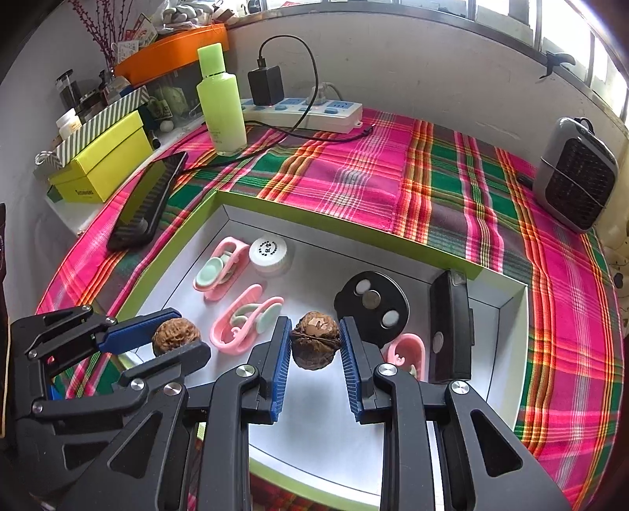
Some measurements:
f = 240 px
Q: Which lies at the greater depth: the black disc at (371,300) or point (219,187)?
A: point (219,187)
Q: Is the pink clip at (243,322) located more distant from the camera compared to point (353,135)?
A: no
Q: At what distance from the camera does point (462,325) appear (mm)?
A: roughly 111 millimeters
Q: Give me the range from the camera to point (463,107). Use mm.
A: roughly 320 millimeters
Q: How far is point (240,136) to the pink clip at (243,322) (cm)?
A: roughly 24.3 centimeters
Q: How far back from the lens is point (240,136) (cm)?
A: roughly 26.9 centimeters
